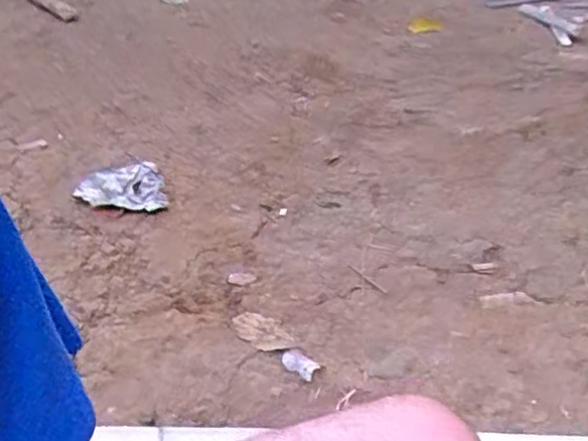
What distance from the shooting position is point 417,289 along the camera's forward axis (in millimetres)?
1130

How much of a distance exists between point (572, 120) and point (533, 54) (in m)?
0.319

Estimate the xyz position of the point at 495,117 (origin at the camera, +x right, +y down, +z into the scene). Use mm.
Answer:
(505, -258, 1550)

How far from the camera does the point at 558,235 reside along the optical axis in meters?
1.207

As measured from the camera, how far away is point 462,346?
1.026 metres

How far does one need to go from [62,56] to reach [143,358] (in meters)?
1.499

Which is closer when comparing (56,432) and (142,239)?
(56,432)

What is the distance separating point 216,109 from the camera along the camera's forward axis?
1.711m

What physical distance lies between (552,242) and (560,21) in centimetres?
106.8

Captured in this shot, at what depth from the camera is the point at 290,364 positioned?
1.000m

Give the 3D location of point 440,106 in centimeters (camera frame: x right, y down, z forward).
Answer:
(38.8, -30.3, 163.8)

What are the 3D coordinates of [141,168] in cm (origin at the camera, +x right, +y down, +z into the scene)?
(-36.8, -12.5, 149.3)

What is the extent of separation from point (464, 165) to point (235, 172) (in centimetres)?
52.5

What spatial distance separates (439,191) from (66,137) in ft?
3.549

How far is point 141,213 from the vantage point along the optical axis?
4.511 feet

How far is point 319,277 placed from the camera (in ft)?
3.849

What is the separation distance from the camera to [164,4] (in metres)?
2.760

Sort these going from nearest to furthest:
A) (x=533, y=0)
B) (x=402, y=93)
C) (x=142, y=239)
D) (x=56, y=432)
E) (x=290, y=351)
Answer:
(x=56, y=432) → (x=290, y=351) → (x=142, y=239) → (x=402, y=93) → (x=533, y=0)

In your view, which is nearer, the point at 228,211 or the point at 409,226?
the point at 409,226

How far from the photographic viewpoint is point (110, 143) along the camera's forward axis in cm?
167.5

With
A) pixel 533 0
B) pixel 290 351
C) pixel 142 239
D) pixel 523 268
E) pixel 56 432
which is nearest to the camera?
pixel 56 432

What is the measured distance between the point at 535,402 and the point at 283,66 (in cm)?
131.0

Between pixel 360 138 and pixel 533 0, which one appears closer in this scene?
pixel 360 138
